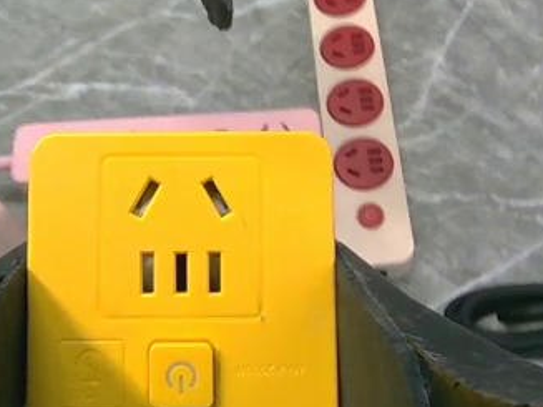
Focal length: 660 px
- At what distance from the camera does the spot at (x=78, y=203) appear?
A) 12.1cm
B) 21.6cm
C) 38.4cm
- A
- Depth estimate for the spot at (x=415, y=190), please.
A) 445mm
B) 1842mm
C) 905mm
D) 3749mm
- A
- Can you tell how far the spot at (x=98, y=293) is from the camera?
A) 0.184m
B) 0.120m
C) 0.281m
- B
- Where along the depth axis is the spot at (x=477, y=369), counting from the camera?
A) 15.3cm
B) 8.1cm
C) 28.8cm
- B
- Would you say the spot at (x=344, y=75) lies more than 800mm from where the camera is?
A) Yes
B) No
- B
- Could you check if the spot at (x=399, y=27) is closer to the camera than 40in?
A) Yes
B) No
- A
